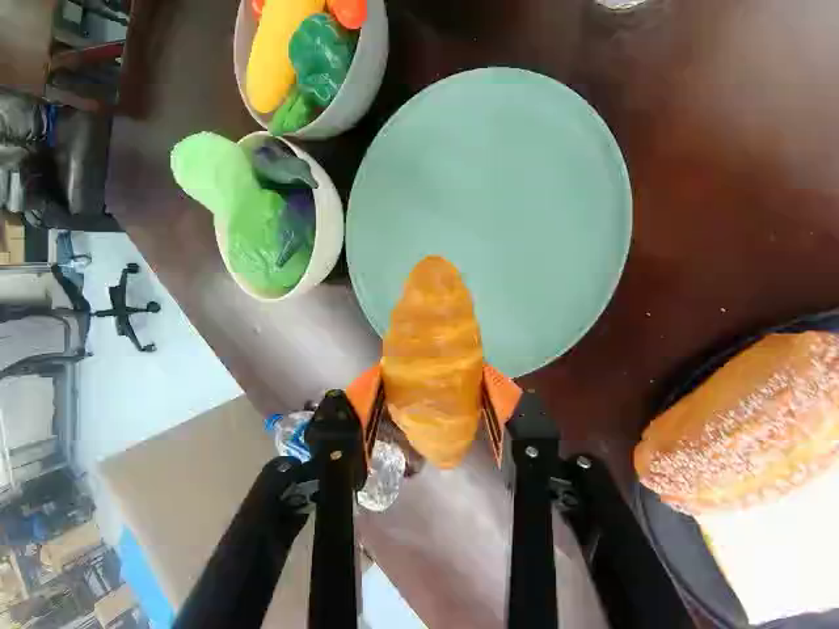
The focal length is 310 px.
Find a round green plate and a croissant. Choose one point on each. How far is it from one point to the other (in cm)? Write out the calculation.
Round green plate: at (496, 176), depth ≈ 25.8 cm
Croissant: at (433, 354), depth ≈ 16.1 cm
Difference in the image plane ≈ 14.8 cm
Depth difference = 25.8 - 16.1 = 9.7 cm
Straight-line distance = sqrt(difference in the image plane^2 + depth difference^2) = sqrt(14.8^2 + 9.7^2) = 17.7 cm
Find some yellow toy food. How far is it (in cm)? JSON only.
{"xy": [269, 77], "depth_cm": 27.5}
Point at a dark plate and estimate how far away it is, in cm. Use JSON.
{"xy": [674, 533], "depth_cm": 23.4}
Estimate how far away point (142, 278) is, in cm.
220.8
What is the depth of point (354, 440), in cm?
12.9
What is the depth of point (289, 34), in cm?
25.6
